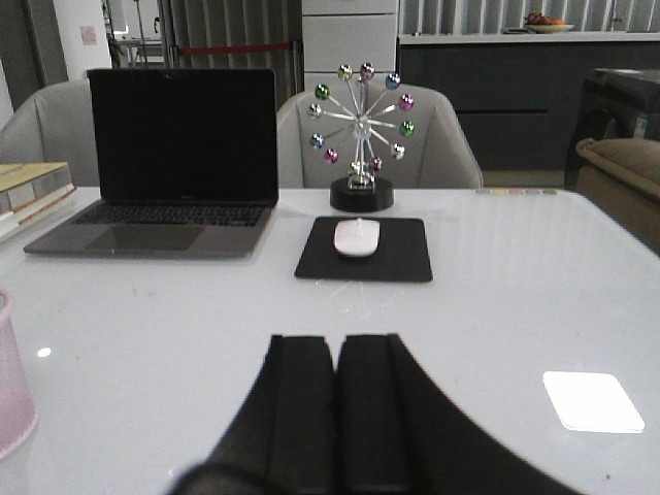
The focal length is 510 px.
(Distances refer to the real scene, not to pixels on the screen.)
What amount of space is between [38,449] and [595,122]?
2.014 m

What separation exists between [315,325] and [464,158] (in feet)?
1.818

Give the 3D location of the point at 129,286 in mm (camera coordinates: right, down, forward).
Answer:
(-226, 58, 586)

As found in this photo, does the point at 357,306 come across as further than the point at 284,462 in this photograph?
Yes

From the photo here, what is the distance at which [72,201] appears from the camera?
86.7 cm

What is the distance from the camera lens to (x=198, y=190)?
0.833 meters

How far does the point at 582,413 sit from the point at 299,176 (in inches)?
29.22

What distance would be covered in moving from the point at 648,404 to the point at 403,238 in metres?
0.357

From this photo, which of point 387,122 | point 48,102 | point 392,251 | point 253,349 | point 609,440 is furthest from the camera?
point 48,102

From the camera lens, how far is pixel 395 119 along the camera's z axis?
1002mm

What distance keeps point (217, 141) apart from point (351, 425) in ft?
2.518

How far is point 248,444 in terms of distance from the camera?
0.080 m

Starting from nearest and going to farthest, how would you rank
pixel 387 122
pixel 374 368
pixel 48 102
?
pixel 374 368
pixel 387 122
pixel 48 102

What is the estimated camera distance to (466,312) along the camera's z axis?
51.8cm

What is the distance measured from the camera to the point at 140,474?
341mm

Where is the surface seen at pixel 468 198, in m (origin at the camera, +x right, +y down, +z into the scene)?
(0.235, -0.061, 0.843)

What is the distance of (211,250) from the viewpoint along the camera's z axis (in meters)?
0.650

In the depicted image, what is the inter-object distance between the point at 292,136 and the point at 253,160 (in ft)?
0.696

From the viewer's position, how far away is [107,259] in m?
0.654

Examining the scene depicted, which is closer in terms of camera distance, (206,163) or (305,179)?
(206,163)

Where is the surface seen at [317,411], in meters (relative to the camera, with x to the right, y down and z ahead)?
(-0.002, 0.031, 0.088)

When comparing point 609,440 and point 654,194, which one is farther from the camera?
point 654,194

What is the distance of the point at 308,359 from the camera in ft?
0.345
